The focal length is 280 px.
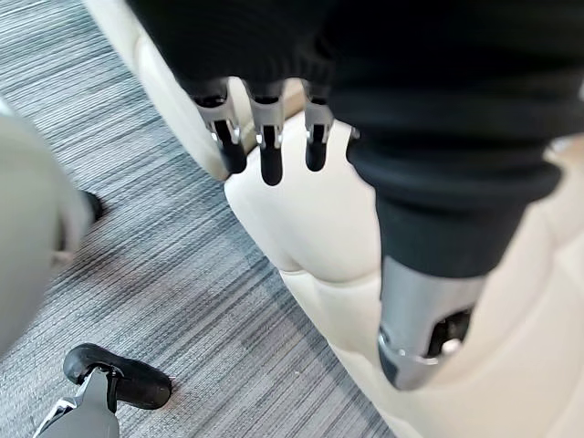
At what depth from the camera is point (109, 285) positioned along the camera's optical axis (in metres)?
0.532

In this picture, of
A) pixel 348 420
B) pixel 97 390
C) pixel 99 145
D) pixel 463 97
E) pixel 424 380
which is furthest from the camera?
pixel 348 420

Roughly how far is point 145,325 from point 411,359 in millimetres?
590

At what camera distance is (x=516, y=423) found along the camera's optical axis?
0.357m

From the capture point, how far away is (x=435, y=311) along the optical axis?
0.072 metres

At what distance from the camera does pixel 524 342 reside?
13.92 inches

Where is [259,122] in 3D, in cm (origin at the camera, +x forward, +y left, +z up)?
(15.3, 2.2, 5.7)

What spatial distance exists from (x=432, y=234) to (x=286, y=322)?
62.8 cm

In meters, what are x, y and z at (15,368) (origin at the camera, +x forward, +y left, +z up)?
(0.466, 0.481, -0.239)

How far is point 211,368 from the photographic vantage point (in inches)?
22.77

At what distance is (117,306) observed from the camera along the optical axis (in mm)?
533

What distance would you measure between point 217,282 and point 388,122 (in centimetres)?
59.6

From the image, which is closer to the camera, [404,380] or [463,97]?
[463,97]

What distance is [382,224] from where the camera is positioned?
71 millimetres

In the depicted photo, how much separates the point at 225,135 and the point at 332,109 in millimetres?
98

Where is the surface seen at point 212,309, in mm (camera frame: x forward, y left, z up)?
(591, 186, -175)

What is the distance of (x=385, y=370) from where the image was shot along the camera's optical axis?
0.312 ft

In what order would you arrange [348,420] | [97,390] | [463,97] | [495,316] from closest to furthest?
[463,97]
[495,316]
[97,390]
[348,420]

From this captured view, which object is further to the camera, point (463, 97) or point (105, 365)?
point (105, 365)

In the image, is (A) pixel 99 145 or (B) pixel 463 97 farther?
(A) pixel 99 145

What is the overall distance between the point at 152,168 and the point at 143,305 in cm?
27.6

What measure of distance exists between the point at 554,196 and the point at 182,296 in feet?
2.138

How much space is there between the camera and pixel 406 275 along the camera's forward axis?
0.230 ft
